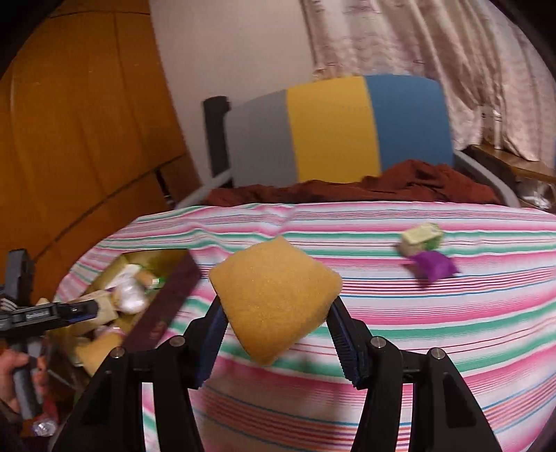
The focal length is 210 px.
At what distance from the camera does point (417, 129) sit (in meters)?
0.655

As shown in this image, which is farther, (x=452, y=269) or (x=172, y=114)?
(x=172, y=114)

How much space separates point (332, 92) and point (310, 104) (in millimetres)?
116

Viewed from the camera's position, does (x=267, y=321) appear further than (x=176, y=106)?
No

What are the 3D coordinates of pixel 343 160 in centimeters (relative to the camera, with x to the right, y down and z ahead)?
(28.6, -35.5, 83.6)

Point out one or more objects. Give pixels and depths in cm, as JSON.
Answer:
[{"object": "yellow sponge", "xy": [276, 295], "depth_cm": 9.0}, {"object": "small green box", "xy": [420, 238], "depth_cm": 24.1}, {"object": "striped blanket", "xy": [434, 330], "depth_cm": 16.1}, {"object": "purple packet", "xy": [432, 266], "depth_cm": 20.2}]

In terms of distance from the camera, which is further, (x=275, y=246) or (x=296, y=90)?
(x=296, y=90)

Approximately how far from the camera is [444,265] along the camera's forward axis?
0.634 ft

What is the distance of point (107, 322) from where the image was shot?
0.273m

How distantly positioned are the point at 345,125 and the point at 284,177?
379 mm

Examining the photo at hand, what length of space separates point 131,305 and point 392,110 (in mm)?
1039

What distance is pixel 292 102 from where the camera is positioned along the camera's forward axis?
814 mm

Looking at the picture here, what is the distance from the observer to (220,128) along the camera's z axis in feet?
3.535

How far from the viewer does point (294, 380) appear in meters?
0.164

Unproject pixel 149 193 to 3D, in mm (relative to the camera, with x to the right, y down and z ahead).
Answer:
(-764, -300, 1104)

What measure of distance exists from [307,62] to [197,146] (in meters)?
0.949

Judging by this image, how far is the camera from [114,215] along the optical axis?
0.881 m

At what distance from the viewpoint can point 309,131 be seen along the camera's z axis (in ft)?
2.750
